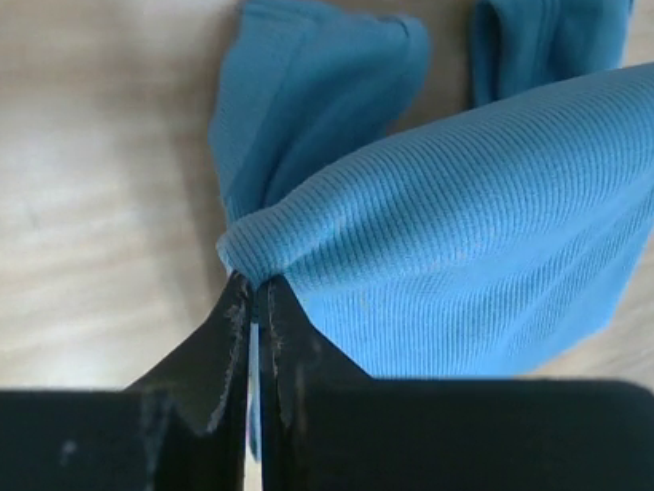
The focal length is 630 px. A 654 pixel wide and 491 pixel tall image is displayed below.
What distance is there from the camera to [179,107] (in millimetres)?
184

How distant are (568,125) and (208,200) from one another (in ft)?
0.371

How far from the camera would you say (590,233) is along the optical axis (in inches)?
7.53

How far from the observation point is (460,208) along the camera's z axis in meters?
0.149

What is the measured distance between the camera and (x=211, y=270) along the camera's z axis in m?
0.227

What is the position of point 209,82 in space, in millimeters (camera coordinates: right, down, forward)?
(-36, -49, 184)

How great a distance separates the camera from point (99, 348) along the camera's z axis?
0.727 feet

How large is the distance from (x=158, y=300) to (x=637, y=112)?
0.160 meters

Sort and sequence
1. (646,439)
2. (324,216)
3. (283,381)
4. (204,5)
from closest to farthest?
(646,439)
(283,381)
(324,216)
(204,5)

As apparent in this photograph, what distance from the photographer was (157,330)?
23.1cm

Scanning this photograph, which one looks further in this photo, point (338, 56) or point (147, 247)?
point (147, 247)

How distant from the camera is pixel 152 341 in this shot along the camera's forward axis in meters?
0.232

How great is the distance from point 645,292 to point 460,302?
0.901 ft

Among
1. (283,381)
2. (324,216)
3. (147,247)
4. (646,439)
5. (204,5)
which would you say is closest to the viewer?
(646,439)

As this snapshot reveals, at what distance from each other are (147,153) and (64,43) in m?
0.042

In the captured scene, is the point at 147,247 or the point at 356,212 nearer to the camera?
the point at 356,212

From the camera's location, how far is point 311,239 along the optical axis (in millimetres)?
140

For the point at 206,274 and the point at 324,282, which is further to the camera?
the point at 206,274

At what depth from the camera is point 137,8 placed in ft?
0.530

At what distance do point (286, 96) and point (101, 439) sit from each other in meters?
0.151

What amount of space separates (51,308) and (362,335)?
103mm

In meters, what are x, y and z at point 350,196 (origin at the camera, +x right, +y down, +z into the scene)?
(0.005, -0.011, 0.143)

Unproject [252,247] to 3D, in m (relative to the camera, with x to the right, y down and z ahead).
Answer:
(-0.016, 0.000, 0.136)
